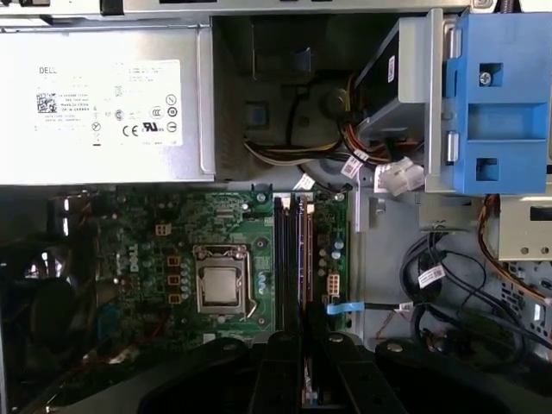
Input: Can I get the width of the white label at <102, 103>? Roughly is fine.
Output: 0.04m
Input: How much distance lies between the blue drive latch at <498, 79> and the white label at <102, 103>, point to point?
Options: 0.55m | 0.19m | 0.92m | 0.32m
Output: 0.19m
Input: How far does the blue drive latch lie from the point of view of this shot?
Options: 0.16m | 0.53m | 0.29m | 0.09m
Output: 0.16m
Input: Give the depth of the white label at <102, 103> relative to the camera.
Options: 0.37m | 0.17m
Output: 0.17m
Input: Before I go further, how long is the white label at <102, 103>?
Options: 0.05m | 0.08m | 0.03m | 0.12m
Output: 0.08m
